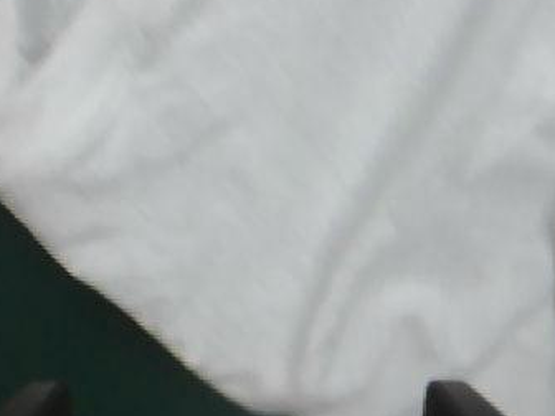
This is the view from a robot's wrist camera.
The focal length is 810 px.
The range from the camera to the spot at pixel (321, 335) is 25.4 centimeters.
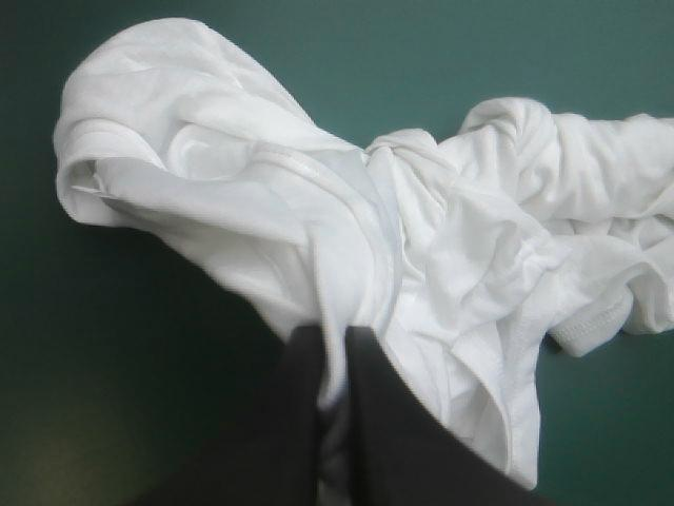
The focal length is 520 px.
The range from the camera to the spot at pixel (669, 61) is 32.0 centimeters.
